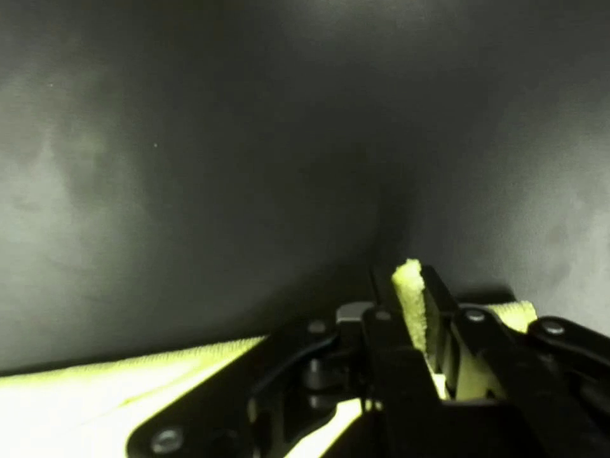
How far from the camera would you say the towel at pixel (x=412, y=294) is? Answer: 15.9 centimetres
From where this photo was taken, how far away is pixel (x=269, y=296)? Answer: 21.4 centimetres
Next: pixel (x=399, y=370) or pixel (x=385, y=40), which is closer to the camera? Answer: Pixel (x=399, y=370)
